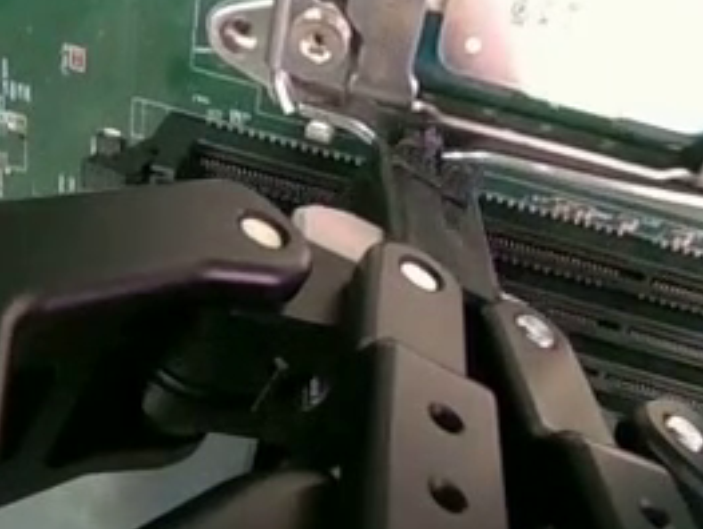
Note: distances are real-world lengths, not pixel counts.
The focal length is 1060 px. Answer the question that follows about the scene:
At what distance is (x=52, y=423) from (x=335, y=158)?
0.241ft

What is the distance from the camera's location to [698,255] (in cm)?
15.8

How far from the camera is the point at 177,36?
0.155 m

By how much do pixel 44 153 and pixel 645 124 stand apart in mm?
95

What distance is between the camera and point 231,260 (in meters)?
0.105

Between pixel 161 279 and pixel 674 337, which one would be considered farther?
pixel 674 337

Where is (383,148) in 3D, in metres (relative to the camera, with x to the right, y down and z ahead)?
(0.004, -0.016, 0.148)

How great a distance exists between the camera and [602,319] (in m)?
0.162

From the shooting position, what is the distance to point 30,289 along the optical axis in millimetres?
87

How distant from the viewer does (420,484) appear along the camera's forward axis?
0.269 feet

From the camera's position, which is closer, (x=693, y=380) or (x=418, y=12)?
(x=418, y=12)

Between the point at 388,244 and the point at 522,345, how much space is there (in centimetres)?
1.9

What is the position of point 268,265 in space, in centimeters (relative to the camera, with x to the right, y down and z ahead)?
(-0.8, 0.0, 10.8)

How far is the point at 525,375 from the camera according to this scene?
0.115 m

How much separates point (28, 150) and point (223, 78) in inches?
1.53

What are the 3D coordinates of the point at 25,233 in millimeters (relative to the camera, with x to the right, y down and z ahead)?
(-29, -3, 93)

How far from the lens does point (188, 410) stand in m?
0.110

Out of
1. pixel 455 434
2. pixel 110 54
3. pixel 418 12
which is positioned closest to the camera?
pixel 455 434

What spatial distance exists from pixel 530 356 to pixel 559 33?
0.043 metres

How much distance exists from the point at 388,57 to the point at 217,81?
0.030 meters

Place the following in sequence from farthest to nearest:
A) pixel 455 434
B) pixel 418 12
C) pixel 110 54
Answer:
pixel 110 54
pixel 418 12
pixel 455 434

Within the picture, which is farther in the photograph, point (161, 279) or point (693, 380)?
point (693, 380)

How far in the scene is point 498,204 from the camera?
0.160m
